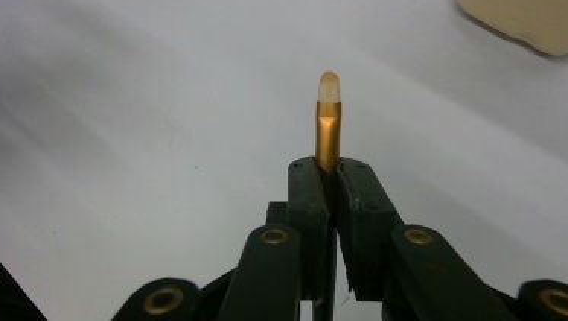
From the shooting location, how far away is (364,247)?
0.234ft

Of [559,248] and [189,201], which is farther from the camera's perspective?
[189,201]

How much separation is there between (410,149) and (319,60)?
0.081 metres

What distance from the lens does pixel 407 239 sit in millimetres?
67

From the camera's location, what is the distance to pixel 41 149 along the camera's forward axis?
0.783ft

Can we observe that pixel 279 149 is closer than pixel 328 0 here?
Yes

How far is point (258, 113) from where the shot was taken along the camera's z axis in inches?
8.31

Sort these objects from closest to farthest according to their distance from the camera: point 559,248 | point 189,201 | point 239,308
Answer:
point 239,308 < point 559,248 < point 189,201

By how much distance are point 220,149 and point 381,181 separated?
0.327 feet

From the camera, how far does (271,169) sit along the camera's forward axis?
7.82 inches

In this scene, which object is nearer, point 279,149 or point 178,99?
point 279,149

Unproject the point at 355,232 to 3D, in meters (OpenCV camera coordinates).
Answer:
(0.016, 0.016, 0.071)

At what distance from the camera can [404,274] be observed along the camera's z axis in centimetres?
6.0

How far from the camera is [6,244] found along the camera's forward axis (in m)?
0.223

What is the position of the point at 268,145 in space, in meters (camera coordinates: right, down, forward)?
(-0.009, -0.009, 0.203)

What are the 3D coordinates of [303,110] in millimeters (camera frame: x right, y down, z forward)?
(13, -31, 205)

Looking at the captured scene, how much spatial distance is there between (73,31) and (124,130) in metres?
0.104

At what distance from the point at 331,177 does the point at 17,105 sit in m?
0.273

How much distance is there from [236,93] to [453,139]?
0.134 meters

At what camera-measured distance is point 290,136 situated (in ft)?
0.662

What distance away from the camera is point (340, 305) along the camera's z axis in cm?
16.9

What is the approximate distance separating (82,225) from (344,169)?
196 mm

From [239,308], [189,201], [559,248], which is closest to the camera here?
[239,308]
